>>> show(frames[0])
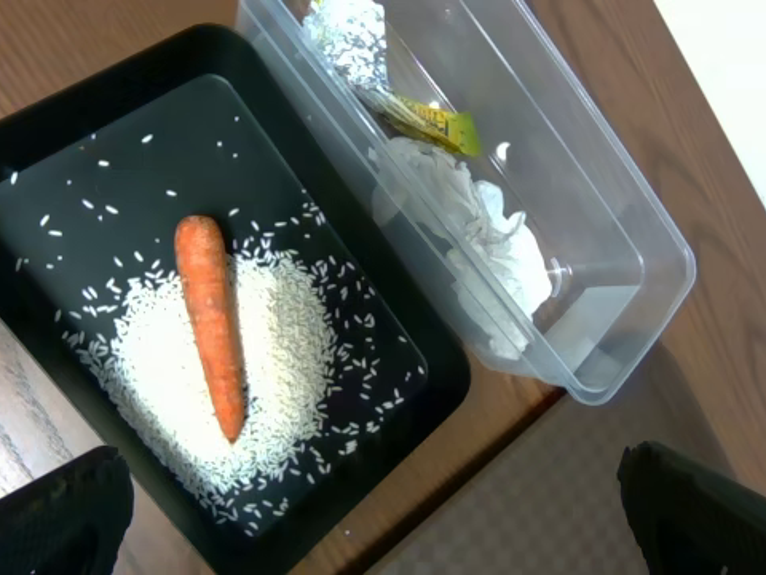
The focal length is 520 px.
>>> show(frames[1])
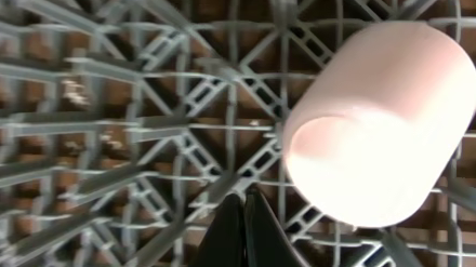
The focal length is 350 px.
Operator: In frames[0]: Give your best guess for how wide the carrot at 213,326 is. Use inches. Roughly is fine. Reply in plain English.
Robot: Around 1 in, I'd say.
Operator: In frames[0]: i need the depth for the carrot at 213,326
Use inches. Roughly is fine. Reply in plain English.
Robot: Depth: 11 in.
